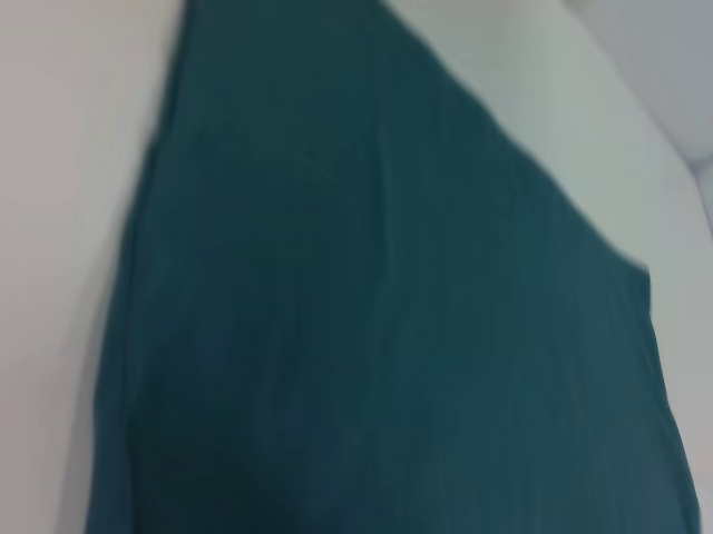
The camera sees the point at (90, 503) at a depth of 205 mm.
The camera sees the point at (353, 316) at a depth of 324 mm.
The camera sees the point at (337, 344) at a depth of 308 mm.
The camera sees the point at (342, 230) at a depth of 342 mm.
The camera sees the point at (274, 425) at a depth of 263 mm.
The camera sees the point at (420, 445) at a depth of 327 mm.
